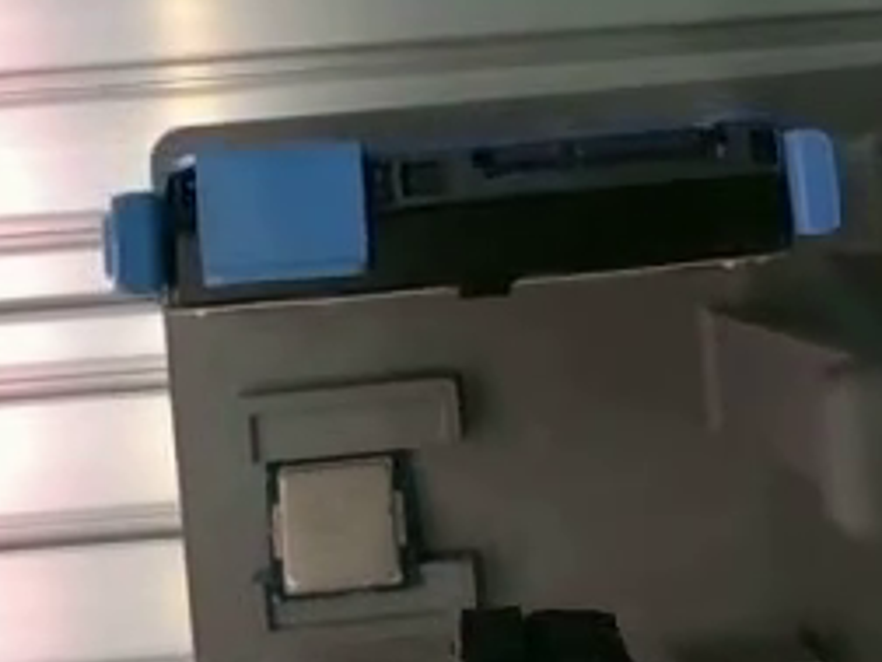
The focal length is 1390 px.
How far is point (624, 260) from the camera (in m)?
0.223
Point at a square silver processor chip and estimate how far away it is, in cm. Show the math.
Position in the image: (334, 523)
Edge pixels: (273, 532), (402, 521)
Apparent size = sqrt((402 - 273)^2 + (532 - 521)^2) = 129 px
Actual size ≈ 3.3 cm
Depth = focal length * actual size / apparent size = 1390 * 3.3 / 129 = 35.6 cm
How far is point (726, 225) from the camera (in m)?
0.223
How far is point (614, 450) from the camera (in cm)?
36.7
